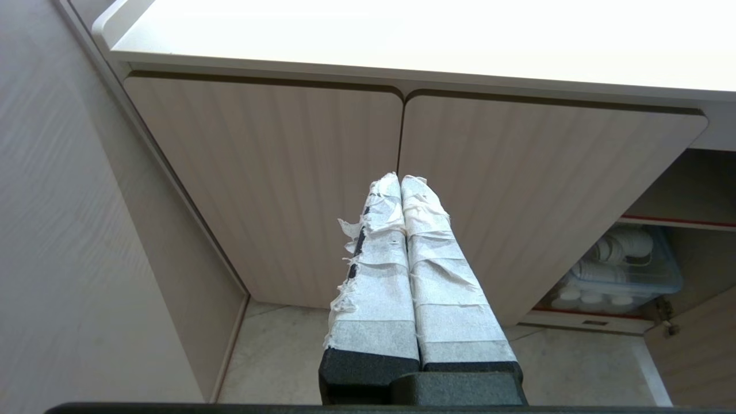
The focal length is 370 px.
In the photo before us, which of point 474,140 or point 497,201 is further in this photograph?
point 497,201

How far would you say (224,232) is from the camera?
0.899m

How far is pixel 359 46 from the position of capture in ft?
1.697

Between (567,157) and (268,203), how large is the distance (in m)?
0.556

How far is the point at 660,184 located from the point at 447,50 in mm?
794

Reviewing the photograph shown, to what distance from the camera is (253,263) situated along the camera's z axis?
40.39 inches

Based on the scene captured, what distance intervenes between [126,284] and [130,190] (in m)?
0.174

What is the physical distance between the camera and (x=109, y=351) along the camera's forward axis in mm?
662

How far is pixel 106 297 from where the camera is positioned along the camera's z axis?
639 mm

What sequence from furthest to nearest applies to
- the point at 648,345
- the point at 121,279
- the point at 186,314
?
1. the point at 648,345
2. the point at 186,314
3. the point at 121,279

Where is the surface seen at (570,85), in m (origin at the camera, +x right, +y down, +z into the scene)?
(0.260, -0.165, 0.484)

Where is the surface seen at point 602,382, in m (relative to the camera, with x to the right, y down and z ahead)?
(0.723, 0.527, 1.164)

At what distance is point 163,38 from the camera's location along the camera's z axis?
20.53 inches

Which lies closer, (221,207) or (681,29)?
(681,29)

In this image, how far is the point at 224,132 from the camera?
0.616 m

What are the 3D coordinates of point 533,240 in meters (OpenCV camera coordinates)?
(0.341, 0.057, 0.785)

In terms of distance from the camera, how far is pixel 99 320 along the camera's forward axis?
630 mm

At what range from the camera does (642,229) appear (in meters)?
1.118

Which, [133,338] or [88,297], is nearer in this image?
[88,297]

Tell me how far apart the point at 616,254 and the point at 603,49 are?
767 mm

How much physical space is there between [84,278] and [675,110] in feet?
2.944

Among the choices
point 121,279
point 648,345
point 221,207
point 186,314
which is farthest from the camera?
point 648,345

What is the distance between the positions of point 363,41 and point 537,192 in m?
0.391
